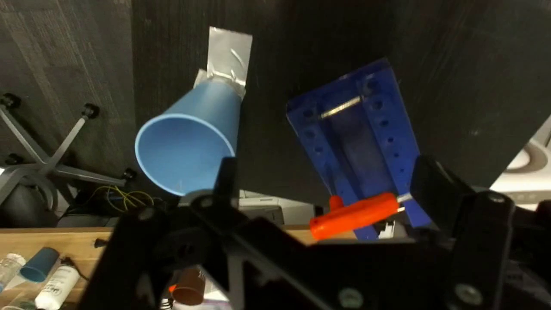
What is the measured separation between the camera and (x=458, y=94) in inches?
13.84

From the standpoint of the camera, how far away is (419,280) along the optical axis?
0.08m

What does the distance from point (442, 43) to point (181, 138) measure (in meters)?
0.28

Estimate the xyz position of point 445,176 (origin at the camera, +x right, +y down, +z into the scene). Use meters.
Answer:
(0.072, 0.009, 0.135)

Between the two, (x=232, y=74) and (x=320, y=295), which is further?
(x=232, y=74)

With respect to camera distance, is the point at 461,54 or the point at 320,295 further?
the point at 461,54

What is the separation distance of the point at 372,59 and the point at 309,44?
0.230 feet

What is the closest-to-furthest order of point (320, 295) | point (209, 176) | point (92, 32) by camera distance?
point (320, 295) → point (209, 176) → point (92, 32)

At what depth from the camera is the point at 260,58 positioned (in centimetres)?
35.8

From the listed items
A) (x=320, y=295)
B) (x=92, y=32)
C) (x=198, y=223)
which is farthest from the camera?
(x=92, y=32)

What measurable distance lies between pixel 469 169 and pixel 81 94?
124.1 centimetres

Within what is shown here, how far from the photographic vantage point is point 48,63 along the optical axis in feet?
3.60

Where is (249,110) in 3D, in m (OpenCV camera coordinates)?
(-0.035, -0.057, 0.396)

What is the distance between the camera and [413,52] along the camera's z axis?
33.4cm

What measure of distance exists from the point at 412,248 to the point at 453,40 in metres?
0.31

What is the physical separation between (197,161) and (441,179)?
0.24 m

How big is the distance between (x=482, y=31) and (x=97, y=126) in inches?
50.16

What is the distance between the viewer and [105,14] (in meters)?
0.98

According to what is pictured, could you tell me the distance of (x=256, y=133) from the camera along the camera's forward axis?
1.364ft

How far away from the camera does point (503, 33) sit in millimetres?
314

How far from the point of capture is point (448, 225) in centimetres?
13.0

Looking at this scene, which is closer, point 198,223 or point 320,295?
point 320,295

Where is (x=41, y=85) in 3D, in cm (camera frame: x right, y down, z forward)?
(-85.3, -25.7, 114.8)
